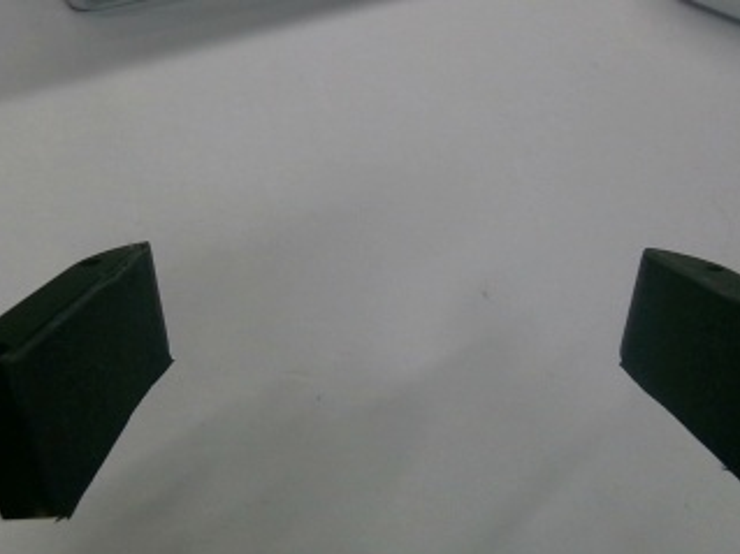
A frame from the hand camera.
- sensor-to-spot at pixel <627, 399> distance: 14.1 cm
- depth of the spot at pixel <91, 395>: 7.1 cm
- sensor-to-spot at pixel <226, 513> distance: 11.2 cm
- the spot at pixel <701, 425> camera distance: 7.9 cm
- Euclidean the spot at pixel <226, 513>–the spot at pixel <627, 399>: 11.0 cm
